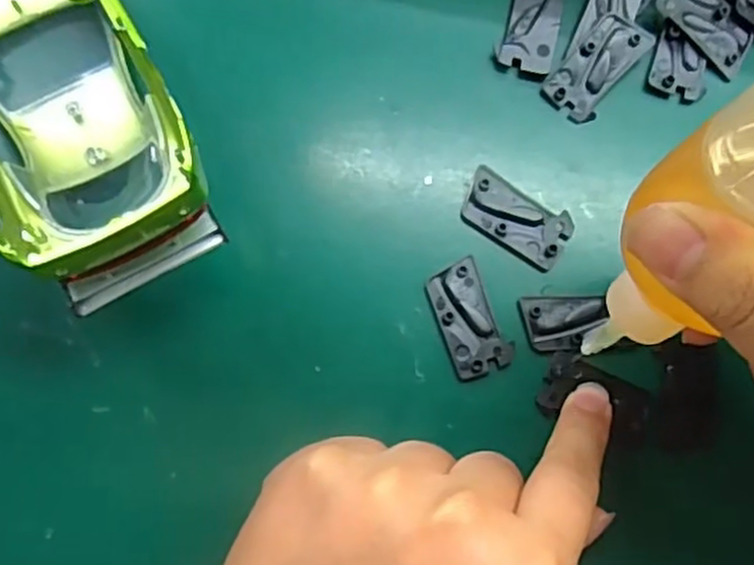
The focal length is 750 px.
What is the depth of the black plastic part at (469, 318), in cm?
22.0
